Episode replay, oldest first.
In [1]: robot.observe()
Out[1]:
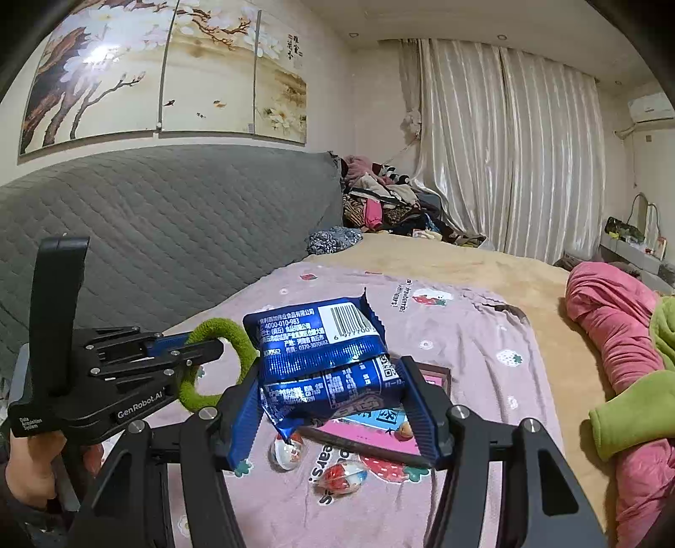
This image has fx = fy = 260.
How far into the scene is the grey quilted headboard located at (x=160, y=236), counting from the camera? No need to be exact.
About 666 millimeters.
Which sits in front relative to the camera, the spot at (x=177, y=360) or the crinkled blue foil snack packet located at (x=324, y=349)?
The crinkled blue foil snack packet located at (x=324, y=349).
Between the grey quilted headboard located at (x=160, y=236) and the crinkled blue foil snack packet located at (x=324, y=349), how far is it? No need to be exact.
About 810 millimeters.
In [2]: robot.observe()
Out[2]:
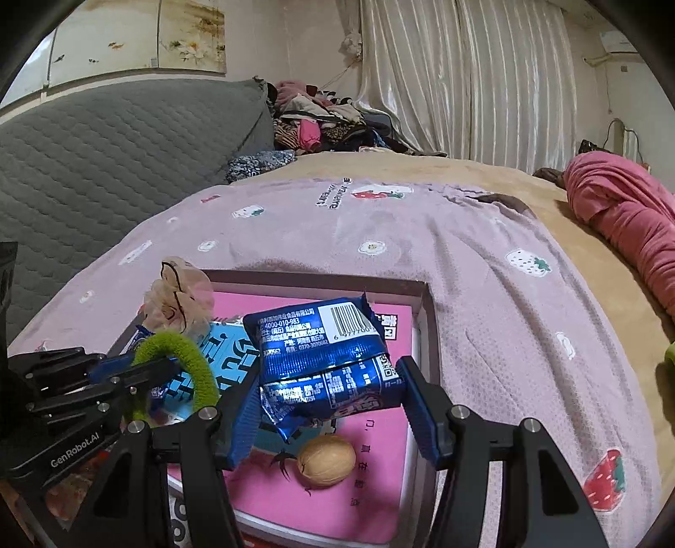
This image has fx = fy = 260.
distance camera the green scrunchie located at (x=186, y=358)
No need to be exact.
About 136 millimeters.
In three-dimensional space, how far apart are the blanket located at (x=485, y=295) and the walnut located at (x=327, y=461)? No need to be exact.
About 229 millimeters.
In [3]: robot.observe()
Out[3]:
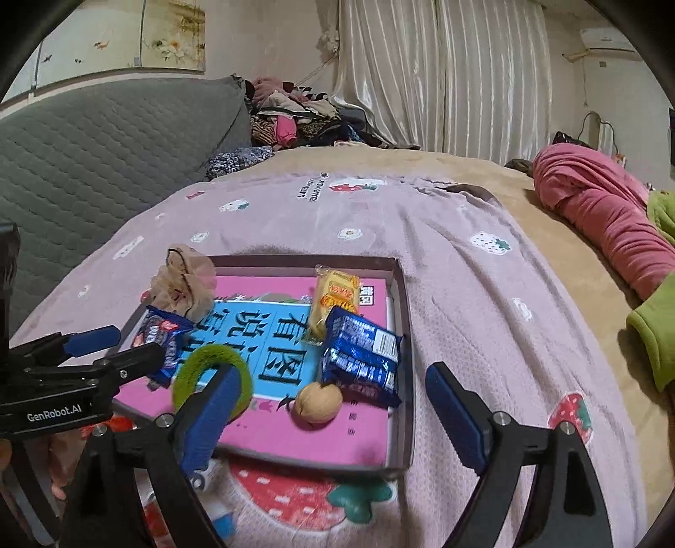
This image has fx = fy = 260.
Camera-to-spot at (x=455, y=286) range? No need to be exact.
About 286 millimeters.
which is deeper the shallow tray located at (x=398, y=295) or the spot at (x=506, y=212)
The spot at (x=506, y=212).
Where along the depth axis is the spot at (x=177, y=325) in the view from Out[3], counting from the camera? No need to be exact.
About 231 millimeters.
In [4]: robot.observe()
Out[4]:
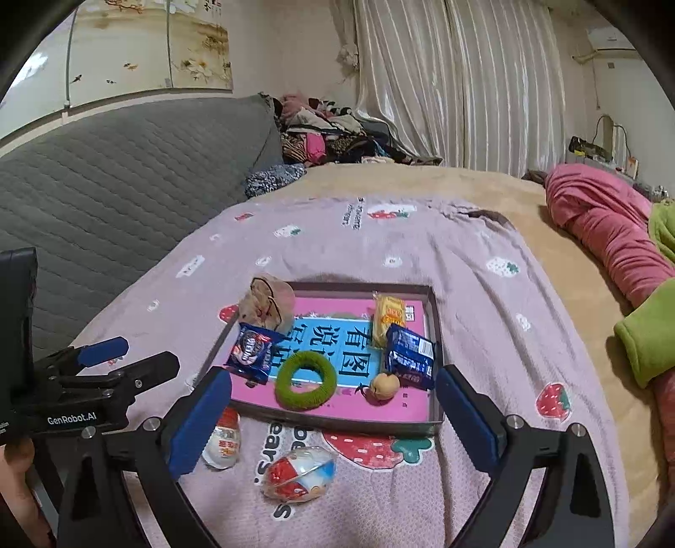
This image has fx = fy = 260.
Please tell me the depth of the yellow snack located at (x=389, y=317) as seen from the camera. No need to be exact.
About 339 millimeters.
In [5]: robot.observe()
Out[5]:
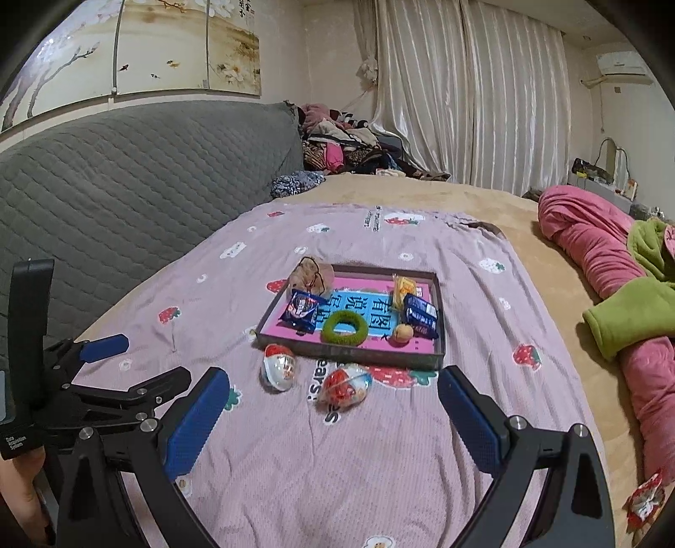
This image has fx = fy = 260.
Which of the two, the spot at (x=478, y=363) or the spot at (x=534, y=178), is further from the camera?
The spot at (x=534, y=178).
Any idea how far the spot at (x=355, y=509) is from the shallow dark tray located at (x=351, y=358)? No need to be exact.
About 228 millimeters.
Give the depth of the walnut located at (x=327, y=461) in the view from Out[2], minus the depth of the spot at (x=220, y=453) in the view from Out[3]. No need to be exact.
-40 millimeters.
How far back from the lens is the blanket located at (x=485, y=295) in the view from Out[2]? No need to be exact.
About 248 millimeters.
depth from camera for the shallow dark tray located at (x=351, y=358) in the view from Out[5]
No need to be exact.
About 390 millimeters.
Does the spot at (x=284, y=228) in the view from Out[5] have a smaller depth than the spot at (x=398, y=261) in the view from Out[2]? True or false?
False.
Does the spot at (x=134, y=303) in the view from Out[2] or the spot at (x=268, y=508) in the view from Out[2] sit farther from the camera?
The spot at (x=134, y=303) in the view from Out[2].
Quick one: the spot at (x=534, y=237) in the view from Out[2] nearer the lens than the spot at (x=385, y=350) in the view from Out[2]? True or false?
False.
